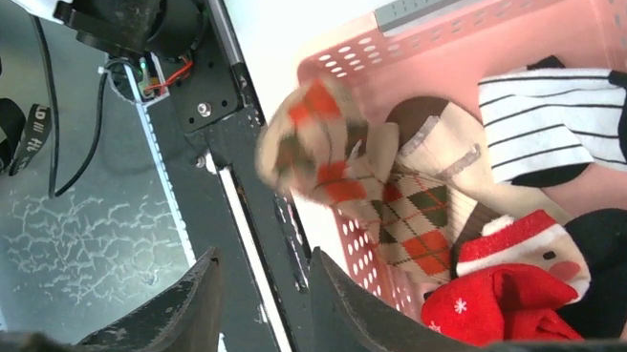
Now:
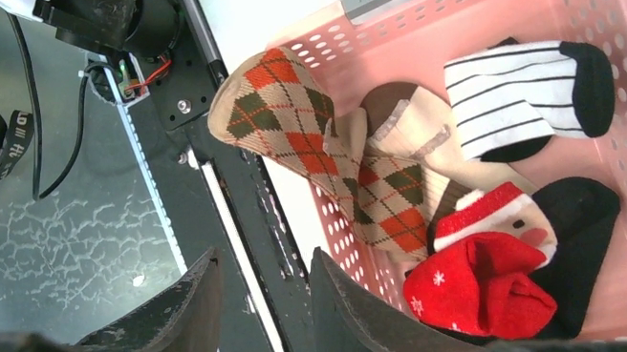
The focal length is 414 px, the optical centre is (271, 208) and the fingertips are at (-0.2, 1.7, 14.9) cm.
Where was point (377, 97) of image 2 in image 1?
[405, 112]
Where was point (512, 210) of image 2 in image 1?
[543, 240]
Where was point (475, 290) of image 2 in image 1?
[499, 323]
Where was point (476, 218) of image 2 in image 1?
[503, 246]
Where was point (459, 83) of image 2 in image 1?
[493, 102]
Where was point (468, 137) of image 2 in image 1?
[500, 159]
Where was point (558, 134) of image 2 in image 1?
[598, 163]
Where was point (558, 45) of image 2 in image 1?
[607, 74]
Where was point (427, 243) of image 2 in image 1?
[450, 267]
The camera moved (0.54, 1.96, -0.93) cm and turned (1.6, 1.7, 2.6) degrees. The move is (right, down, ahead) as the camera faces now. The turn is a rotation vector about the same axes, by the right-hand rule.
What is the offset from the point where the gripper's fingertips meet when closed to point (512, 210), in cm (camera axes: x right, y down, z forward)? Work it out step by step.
In image 1: (543, 240)
Lens distortion: small
With the camera's turn undone = (543, 240) rotated by (-1.6, -1.7, -2.6) degrees = (528, 239)
Disparity in y = 239 − 210 = 29 px
Pixels from centre = 239 − 208 = 31 px
Depth = (focal length × move down − pixels from centre × move ahead) / disparity = (414 × 1.96 − 31 × (-0.93)) / 29 = (811.44 − (-28.83)) / 29 = 840.27 / 29 = 29.0 cm
Right of the camera ≈ 17.1 cm
Down from the camera ≈ 0.1 cm
From the fingertips = (right, down, depth) − fingertips = (17.1, 0.1, 29.0) − (-0.2, 1.7, 14.9) = (17.3, -1.6, 14.1) cm
Is that point where the fingertips would close? no
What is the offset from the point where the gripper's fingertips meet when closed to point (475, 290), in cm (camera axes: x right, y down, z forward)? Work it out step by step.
In image 1: (499, 323)
Lens distortion: small
With the camera's turn undone = (499, 323) rotated by (-1.6, -1.7, -2.6) degrees = (490, 323)
Disparity in y = 323 − 290 = 33 px
Pixels from centre = 323 − 208 = 115 px
Depth = (focal length × move down − pixels from centre × move ahead) / disparity = (414 × 1.96 − 115 × (-0.93)) / 33 = (811.44 − (-106.95)) / 33 = 918.39 / 33 = 27.8 cm
Right of the camera ≈ 13.9 cm
Down from the camera ≈ 5.5 cm
From the fingertips = (right, down, depth) − fingertips = (13.9, 5.5, 27.8) − (-0.2, 1.7, 14.9) = (14.1, 3.8, 12.9) cm
Is that point where the fingertips would close? no
